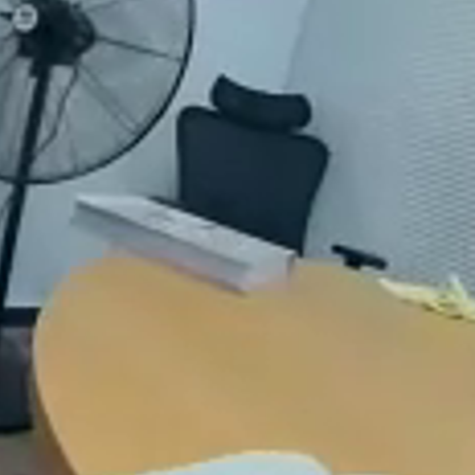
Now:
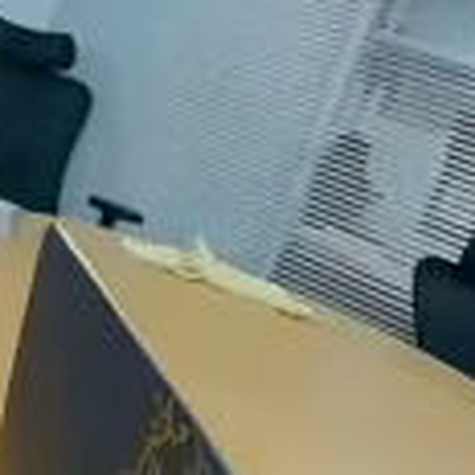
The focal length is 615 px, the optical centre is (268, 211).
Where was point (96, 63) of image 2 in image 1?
[330, 120]
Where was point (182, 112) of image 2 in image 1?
[416, 160]
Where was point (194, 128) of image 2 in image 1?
[430, 175]
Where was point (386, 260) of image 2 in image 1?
out of view
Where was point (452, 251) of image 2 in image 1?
out of view
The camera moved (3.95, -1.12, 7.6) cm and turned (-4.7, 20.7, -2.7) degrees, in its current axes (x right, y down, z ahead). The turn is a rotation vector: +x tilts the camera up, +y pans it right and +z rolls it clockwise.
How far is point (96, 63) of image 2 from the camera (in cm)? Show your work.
Same point in image 1: (330, 120)
Lens distortion: too large to triangulate
Estimated depth ≈ 196.5 cm
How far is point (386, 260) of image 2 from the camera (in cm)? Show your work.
Same point in image 1: out of view, so can't triangulate
Estimated depth ≈ 158.5 cm
